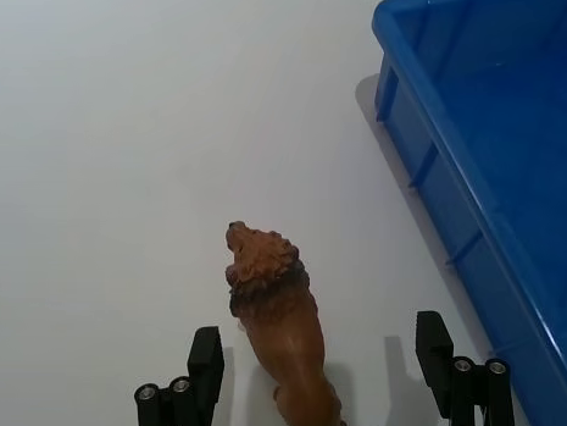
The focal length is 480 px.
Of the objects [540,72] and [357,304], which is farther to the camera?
[540,72]

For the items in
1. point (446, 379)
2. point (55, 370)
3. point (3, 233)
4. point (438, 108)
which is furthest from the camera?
point (3, 233)

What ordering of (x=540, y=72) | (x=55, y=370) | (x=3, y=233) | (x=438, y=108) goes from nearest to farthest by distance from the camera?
1. (x=438, y=108)
2. (x=55, y=370)
3. (x=3, y=233)
4. (x=540, y=72)

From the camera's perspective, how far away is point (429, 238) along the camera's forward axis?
24.5 centimetres

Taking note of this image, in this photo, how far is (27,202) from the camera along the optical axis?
0.807 ft

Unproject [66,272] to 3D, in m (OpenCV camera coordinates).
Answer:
(-0.102, 0.028, 0.233)

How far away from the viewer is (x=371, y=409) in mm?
216

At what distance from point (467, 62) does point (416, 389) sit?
0.569 feet

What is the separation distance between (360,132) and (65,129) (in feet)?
0.53

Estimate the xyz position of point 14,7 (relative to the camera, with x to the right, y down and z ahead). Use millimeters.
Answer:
(-168, -128, 295)

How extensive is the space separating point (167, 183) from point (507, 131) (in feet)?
0.62

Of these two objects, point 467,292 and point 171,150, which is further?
point 171,150

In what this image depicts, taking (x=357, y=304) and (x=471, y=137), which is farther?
(x=471, y=137)

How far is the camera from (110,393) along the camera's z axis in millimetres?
213

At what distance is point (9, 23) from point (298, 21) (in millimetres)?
177

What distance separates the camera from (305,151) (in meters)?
0.26

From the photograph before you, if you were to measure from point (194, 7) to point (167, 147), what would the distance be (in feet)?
0.34

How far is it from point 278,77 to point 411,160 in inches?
3.70

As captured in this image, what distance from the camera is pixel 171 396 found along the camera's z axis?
0.16m

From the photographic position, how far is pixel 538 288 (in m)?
0.16

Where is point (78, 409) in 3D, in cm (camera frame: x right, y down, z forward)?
(-8.5, 8.2, 21.0)

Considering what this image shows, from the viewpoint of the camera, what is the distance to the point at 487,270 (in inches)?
7.83

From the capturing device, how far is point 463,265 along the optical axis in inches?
8.78
